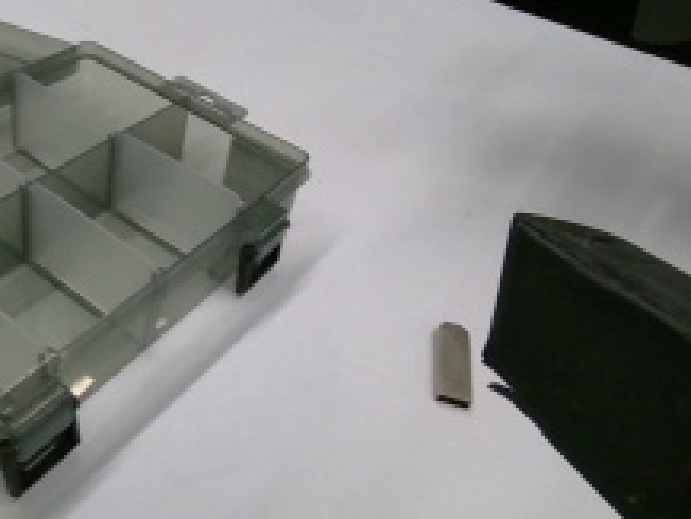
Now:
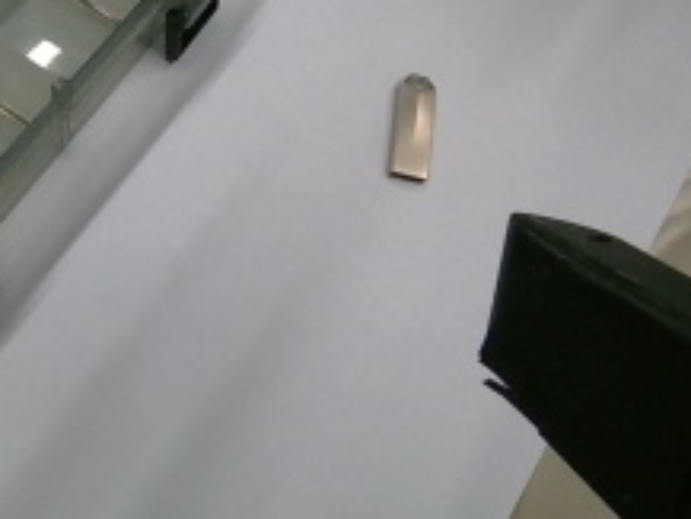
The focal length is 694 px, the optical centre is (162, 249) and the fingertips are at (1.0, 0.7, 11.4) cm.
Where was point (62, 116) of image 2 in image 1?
[154, 305]
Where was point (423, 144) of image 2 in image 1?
[463, 375]
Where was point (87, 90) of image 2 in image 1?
[176, 292]
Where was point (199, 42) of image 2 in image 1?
[262, 284]
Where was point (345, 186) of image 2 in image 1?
[396, 403]
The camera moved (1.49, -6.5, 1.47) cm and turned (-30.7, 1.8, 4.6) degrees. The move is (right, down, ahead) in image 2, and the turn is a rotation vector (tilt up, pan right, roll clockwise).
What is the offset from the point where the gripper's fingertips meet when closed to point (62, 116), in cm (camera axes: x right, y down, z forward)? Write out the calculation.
In image 1: (154, 305)
Lens distortion: small
Corrected for the turn = (154, 305) rotated by (30.7, -1.8, -4.6) degrees = (118, -89)
Parallax in y = -89 − 116 = -205 px
Pixels from centre = -89 − 249 = -338 px
Depth = (focal length × move down − pixels from centre × move ahead) / parallax = (694 × (-6.5) − (-338) × 1.47) / (-205) = (-4511 − (-496.86)) / (-205) = -4014.14 / (-205) = 19.6 cm
Right of the camera = (x − centre x) × depth / focal length = (62 − 162) × 19.6 / 694 = -2.8 cm
Down from the camera = (y − centre y) × depth / focal length = (116 − 249) × 19.6 / 694 = -3.8 cm
From the fingertips = (right, down, depth) − fingertips = (-2.8, -3.8, 19.6) − (1.0, 0.7, 11.4) = (-3.8, -4.5, 8.2) cm
Would the fingertips close on that exact spot? no
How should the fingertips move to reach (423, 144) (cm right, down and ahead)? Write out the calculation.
In image 1: (463, 375)
Lens distortion: small
Corrected for the turn = (463, 375) rotated by (30.7, -1.8, -4.6) degrees = (448, -34)
Parallax in y = -34 − 144 = -178 px
Pixels from centre = -34 − 249 = -283 px
Depth = (focal length × move down − pixels from centre × move ahead) / parallax = (694 × (-6.5) − (-283) × 1.47) / (-178) = (-4511 − (-416.01)) / (-178) = -4094.99 / (-178) = 23.0 cm
Right of the camera = (x − centre x) × depth / focal length = (423 − 162) × 23.0 / 694 = 8.6 cm
Down from the camera = (y − centre y) × depth / focal length = (144 − 249) × 23.0 / 694 = -3.5 cm
From the fingertips = (right, down, depth) − fingertips = (8.6, -3.5, 23.0) − (1.0, 0.7, 11.4) = (7.6, -4.2, 11.6) cm
Would the fingertips close on that exact spot? no
